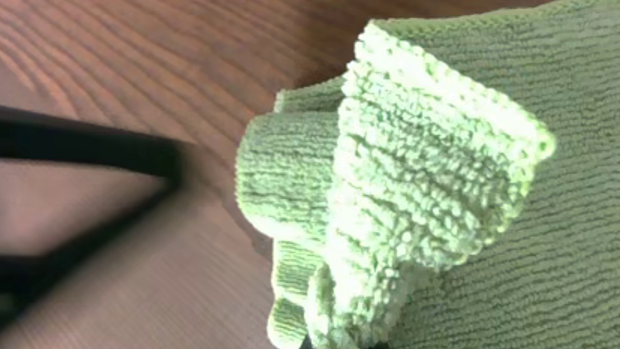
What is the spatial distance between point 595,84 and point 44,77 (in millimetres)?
340

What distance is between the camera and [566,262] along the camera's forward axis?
4.51 inches

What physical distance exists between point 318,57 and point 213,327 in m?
0.148

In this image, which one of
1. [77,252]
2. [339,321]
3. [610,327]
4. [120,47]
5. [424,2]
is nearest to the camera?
[339,321]

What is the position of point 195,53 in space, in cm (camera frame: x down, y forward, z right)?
(-6.3, 25.7, -5.9)

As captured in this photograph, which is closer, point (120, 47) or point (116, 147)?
point (116, 147)

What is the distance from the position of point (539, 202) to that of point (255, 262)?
0.490 feet

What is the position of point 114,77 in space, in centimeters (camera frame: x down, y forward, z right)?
(-5.8, 29.7, -11.6)

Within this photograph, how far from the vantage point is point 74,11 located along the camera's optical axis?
1.050 ft

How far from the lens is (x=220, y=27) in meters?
0.246

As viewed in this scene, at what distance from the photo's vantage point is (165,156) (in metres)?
0.139

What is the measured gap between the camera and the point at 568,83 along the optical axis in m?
0.124

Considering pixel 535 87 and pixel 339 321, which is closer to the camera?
pixel 339 321

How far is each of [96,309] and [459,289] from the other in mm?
273

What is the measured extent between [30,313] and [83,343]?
0.230 m

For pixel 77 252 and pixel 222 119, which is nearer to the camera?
pixel 77 252

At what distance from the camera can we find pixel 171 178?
0.138 meters

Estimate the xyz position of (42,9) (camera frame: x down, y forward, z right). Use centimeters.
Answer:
(-11.2, 34.1, -18.1)

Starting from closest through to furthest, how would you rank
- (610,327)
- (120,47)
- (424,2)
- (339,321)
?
(339,321) → (610,327) → (424,2) → (120,47)

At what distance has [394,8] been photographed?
0.629 ft

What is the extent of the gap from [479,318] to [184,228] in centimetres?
18.7

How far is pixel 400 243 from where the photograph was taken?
83 millimetres

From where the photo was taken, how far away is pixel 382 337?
3.23 inches
